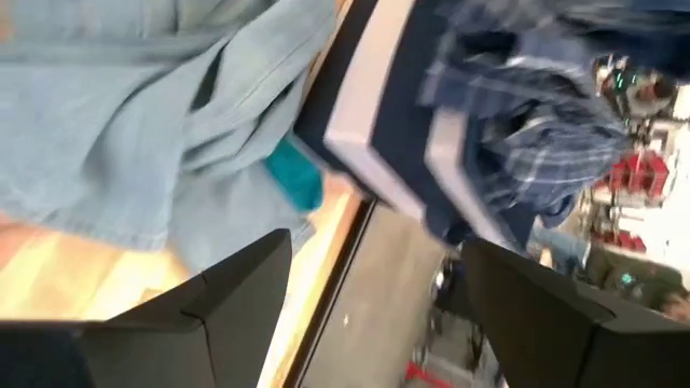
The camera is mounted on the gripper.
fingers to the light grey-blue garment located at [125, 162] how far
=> 8.6 inches
